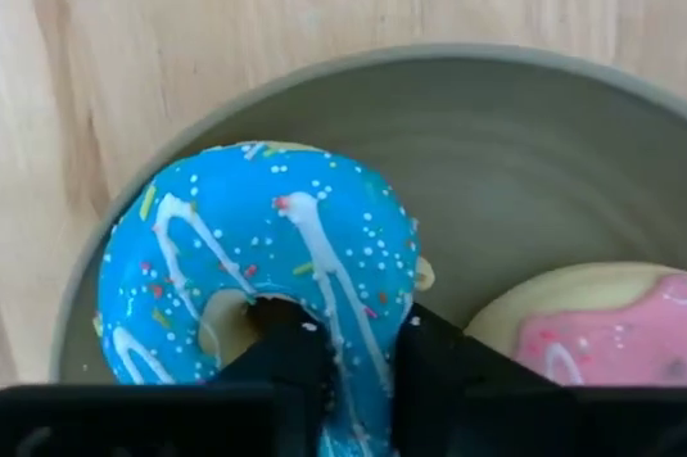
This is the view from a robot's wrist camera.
The gripper needs to line up with the pink donut located at 617,335; what side-to-side move does that take? No need to be exact. Use a full sentence. -> The off-center distance of the pink donut located at 617,335 from the gripper centerline is 2 inches to the right.
Teleop question: on the wrist feed, do I drive up or down to aim at the blue sprinkled donut located at 263,277? Use a full sentence. -> Going by the hand-eye camera, the hand must shift toward the blue sprinkled donut located at 263,277 up.
how far r the fingers from the grey plate located at 514,149
No need to be exact. Use a full sentence. -> The distance separating the grey plate located at 514,149 from the fingertips is 2 inches.
Is the tool tip left of the blue sprinkled donut located at 263,277? -> no
